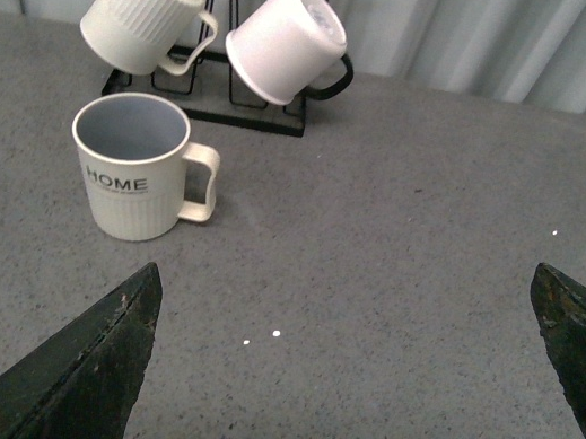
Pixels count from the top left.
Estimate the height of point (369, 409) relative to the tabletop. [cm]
0.0 centimetres
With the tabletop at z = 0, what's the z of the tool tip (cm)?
23.5 centimetres
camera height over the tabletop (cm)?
31.7 centimetres
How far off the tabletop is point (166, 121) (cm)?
7.7 centimetres
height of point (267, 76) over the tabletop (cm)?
9.0 centimetres
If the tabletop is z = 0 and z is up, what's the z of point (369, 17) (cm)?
7.2 centimetres
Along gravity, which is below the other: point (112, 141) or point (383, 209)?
Point (383, 209)
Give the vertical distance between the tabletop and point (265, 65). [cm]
10.1 centimetres
